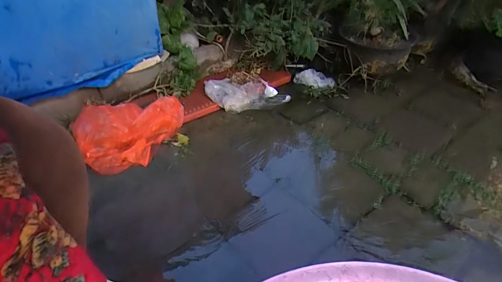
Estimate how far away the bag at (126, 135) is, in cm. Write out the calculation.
Edge pixels: (70, 131), (183, 119)
Physical span ≈ 33.3 cm
Span in the image = sqrt((183 - 70)^2 + (131 - 119)^2) = 114 px
Focal length ≈ 320 px
Distance = focal length * physical span / span in the image = 320 * 33.3 / 114 = 93.5 cm
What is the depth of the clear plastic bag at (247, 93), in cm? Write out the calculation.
Edge pixels: (207, 95), (290, 95)
Physical span ≈ 29.6 cm
Span in the image = 290 - 207 = 83 px
Distance = focal length * physical span / span in the image = 320 * 29.6 / 83 = 114.1 cm
